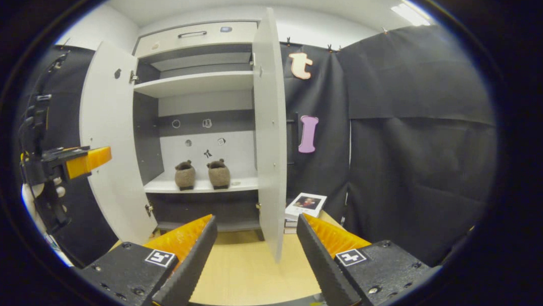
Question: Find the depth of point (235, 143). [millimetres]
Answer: around 802 millimetres

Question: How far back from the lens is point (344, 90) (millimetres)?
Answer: around 1110 millimetres

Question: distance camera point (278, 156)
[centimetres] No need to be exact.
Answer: around 31 centimetres

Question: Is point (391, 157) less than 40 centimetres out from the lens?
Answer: no

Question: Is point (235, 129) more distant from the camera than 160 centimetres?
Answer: no

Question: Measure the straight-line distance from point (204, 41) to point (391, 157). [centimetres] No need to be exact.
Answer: around 117 centimetres

